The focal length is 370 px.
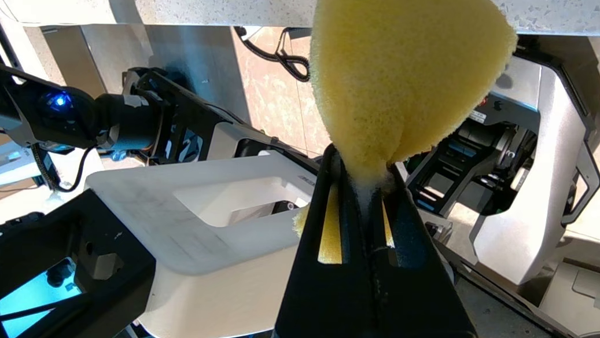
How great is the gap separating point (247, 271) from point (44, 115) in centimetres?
41.1

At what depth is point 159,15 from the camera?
0.516 metres

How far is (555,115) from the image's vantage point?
92.8 cm

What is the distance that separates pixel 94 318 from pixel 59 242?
0.269ft

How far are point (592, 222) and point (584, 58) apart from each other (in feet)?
1.859

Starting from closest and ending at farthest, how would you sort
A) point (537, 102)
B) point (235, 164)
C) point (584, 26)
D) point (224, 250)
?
point (584, 26) → point (224, 250) → point (235, 164) → point (537, 102)

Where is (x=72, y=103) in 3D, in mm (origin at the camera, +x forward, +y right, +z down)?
(548, -322, -93)

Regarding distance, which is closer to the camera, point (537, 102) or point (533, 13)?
point (533, 13)

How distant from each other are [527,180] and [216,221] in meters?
0.991

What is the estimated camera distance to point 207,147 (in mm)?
596

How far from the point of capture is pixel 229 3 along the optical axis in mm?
398

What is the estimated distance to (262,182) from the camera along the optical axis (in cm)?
44.4

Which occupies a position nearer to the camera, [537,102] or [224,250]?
[224,250]

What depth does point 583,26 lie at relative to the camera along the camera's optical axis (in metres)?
0.205

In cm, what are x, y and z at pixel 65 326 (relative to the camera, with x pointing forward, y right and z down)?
(21.8, -13.2, 8.9)

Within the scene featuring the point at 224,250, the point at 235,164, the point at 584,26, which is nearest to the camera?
the point at 584,26

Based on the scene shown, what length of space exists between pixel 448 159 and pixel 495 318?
817 millimetres

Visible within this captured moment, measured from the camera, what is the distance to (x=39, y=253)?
273mm

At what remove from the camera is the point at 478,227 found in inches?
48.46

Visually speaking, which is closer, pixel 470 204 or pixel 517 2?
pixel 517 2

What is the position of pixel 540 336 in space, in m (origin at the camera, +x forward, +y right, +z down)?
(0.337, 0.223, 0.156)

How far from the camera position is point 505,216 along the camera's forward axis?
115.1cm

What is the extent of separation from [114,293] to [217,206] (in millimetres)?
168
